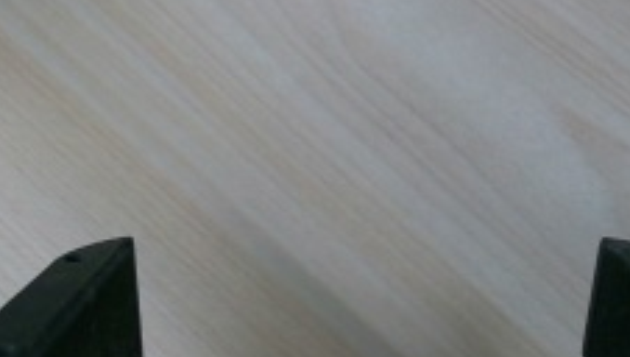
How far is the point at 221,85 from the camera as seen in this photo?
143 mm

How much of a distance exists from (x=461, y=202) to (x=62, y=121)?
94 mm

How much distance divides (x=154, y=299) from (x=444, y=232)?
6.6 centimetres

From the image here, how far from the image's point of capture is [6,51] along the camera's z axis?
5.87 inches

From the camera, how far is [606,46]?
0.139 m

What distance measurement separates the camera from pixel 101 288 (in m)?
0.079

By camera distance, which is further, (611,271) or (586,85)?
(586,85)

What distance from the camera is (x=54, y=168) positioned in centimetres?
14.2

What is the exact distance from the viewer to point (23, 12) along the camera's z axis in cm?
15.1

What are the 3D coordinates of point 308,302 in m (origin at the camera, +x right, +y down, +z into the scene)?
(-0.002, 0.027, 0.131)

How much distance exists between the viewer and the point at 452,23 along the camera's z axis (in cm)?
14.3

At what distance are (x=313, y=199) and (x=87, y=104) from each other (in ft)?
0.191

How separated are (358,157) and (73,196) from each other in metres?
0.066

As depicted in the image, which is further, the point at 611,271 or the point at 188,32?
the point at 188,32

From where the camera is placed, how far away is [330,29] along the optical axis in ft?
0.474

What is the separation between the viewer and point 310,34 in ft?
0.474

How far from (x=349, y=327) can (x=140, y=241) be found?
51mm

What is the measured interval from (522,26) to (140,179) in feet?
0.309

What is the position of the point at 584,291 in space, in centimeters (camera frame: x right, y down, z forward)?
(5.8, 2.4, 12.8)

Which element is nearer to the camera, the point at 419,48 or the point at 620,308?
the point at 620,308

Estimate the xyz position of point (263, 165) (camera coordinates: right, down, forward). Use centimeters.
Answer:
(-1.2, -0.3, 13.9)
